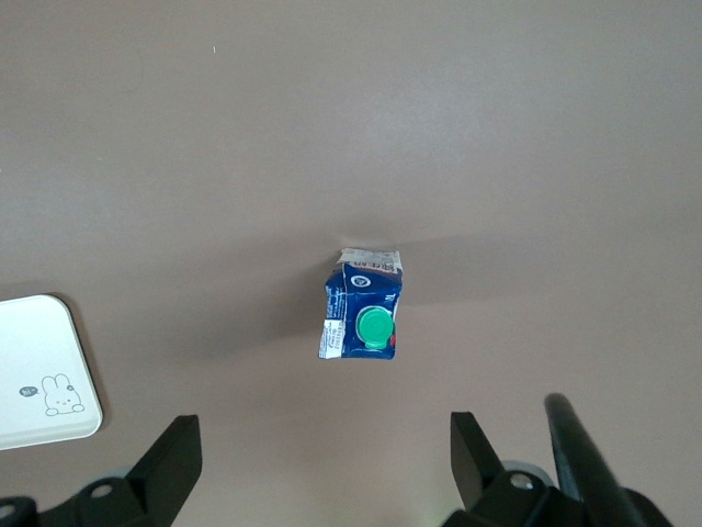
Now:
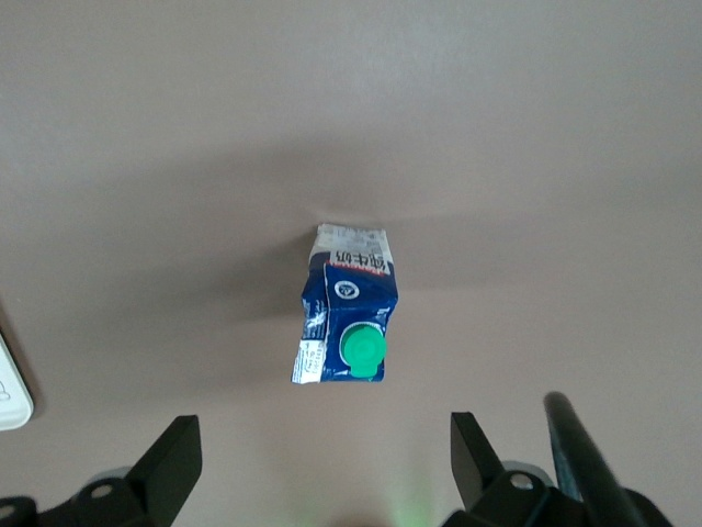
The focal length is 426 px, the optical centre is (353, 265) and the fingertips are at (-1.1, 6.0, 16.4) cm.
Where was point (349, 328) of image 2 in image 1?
[363, 310]
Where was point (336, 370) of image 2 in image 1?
[353, 346]
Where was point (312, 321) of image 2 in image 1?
[333, 303]
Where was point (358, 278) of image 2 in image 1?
[370, 274]
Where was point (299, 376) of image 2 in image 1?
[325, 351]
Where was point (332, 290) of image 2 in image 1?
[349, 281]
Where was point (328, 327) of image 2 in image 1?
[346, 308]
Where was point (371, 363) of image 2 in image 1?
[381, 338]
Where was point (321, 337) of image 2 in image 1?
[341, 317]
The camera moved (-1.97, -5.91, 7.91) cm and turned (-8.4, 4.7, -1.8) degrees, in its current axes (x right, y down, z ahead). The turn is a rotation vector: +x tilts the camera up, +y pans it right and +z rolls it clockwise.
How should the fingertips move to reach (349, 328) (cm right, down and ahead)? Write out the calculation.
Same point in image 1: (363, 310)
Lens distortion: small
With the camera's turn undone = (363, 310) rotated by (8.4, -4.7, 1.8) degrees = (328, 247)
Shift in y = 247 - 328 = -81 px
Pixels from centre = 247 - 265 = -18 px
Depth = (focal length × move down - pixels from centre × move ahead) / shift = (426 × (-5.91) - (-18) × 7.91) / (-81) = (-2517.66 - (-142.38)) / (-81) = -2375.28 / (-81) = 29.3 cm
Right of the camera = (x - centre x) × depth / focal length = (349 - 353) × 29.3 / 426 = -0.3 cm
Down from the camera = (y - centre y) × depth / focal length = (328 - 265) × 29.3 / 426 = 4.3 cm
Offset = (right, down, depth) - fingertips = (-0.3, 4.3, 29.3) - (-1.1, 6.0, 16.4) = (0.8, -1.7, 12.9) cm
Is that point where the fingertips would close? no
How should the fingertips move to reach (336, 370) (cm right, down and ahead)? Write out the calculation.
Same point in image 1: (353, 346)
Lens distortion: small
With the camera's turn undone = (353, 346) rotated by (8.4, -4.7, 1.8) degrees = (317, 282)
Shift in y = 282 - 370 = -88 px
Pixels from centre = 282 - 265 = 17 px
Depth = (focal length × move down - pixels from centre × move ahead) / shift = (426 × (-5.91) - 17 × 7.91) / (-88) = (-2517.66 - 134.47) / (-88) = -2652.13 / (-88) = 30.1 cm
Right of the camera = (x - centre x) × depth / focal length = (336 - 353) × 30.1 / 426 = -1.2 cm
Down from the camera = (y - centre y) × depth / focal length = (370 - 265) × 30.1 / 426 = 7.4 cm
Offset = (right, down, depth) - fingertips = (-1.2, 7.4, 30.1) - (-1.1, 6.0, 16.4) = (-0.1, 1.4, 13.7) cm
Is that point where the fingertips would close? no
